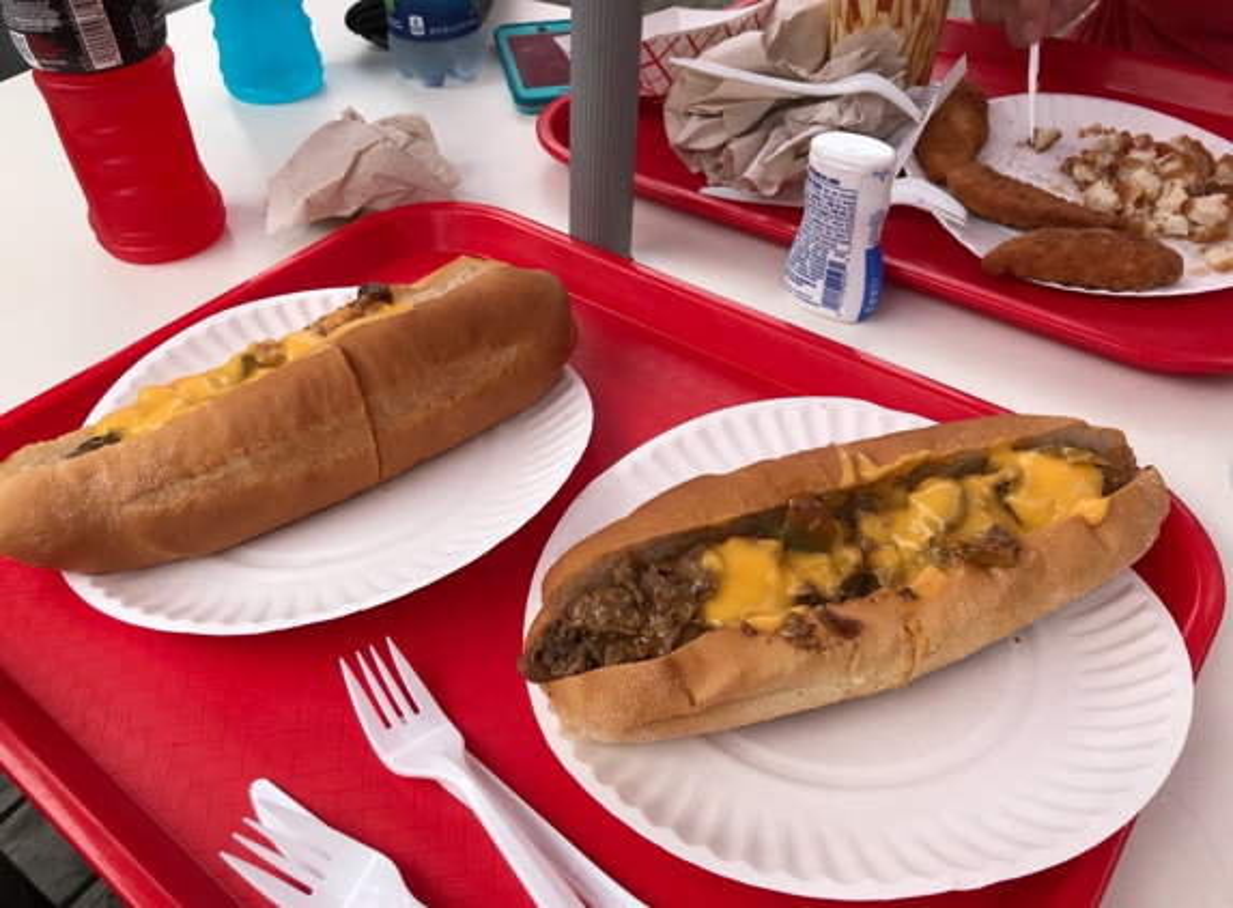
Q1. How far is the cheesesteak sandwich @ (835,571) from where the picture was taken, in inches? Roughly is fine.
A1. About 17 in.

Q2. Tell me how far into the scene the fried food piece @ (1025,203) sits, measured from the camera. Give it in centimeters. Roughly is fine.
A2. Its depth is about 65 cm.

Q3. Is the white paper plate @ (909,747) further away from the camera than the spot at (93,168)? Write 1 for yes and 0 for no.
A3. 0

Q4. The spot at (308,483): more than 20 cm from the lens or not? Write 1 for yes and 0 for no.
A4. 1

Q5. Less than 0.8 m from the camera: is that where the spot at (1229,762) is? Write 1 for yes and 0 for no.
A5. 1

